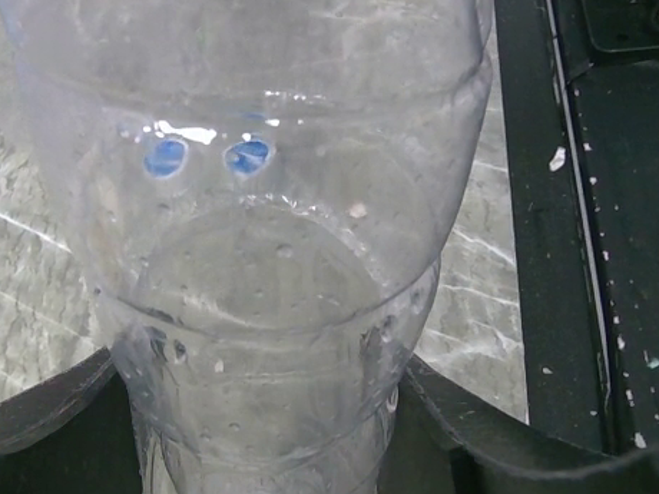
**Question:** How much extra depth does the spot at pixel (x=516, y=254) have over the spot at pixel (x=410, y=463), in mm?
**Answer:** ~167 mm

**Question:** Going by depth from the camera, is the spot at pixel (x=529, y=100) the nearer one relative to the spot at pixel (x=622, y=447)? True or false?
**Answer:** false

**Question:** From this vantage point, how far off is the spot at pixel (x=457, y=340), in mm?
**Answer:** ~243 mm

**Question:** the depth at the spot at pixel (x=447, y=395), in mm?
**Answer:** ~99 mm

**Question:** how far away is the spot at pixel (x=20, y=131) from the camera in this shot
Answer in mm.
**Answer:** ~374 mm

